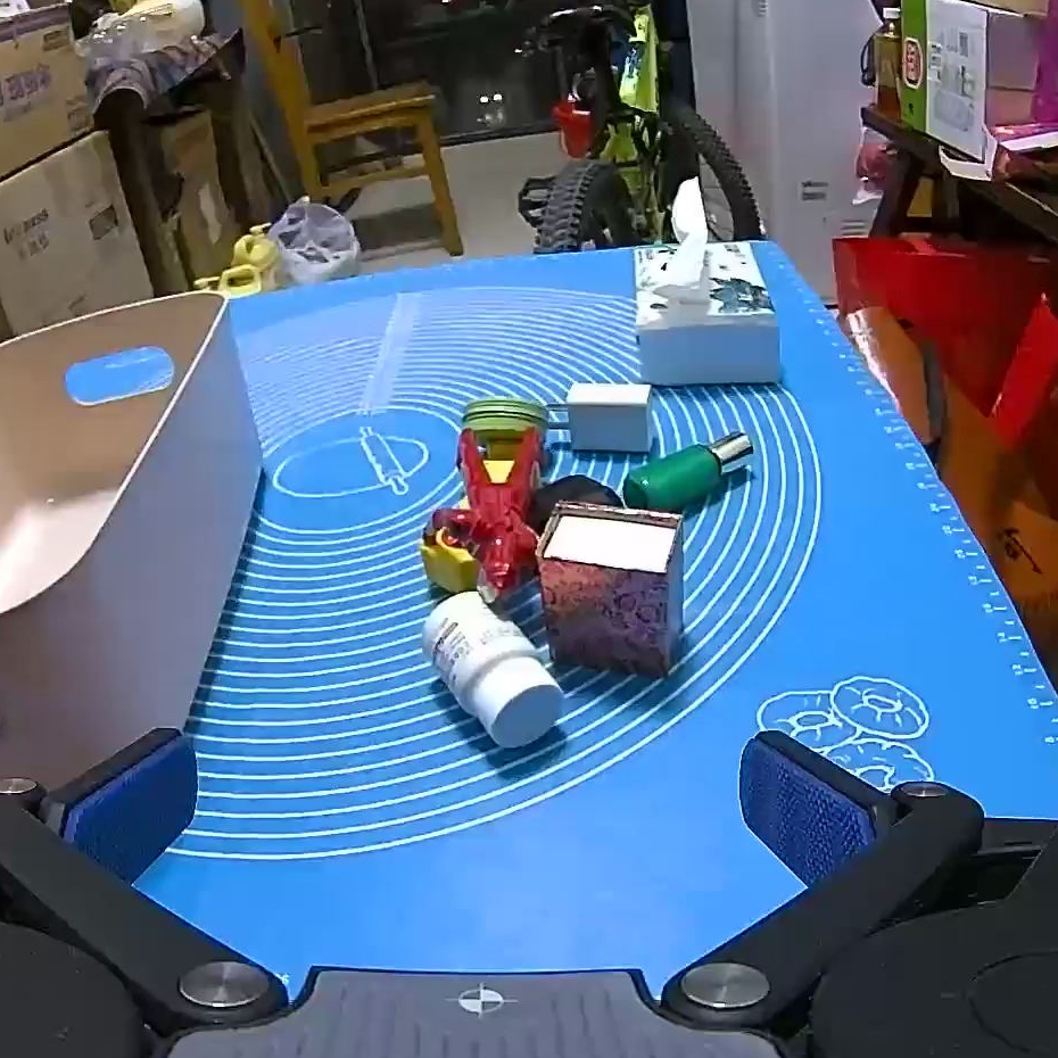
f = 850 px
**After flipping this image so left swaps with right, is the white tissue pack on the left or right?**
left

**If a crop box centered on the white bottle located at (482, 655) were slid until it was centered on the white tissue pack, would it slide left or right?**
right

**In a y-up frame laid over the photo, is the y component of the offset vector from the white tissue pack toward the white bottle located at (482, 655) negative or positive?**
negative

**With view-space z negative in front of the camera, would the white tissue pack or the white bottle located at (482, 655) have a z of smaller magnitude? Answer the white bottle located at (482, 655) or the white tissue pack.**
the white bottle

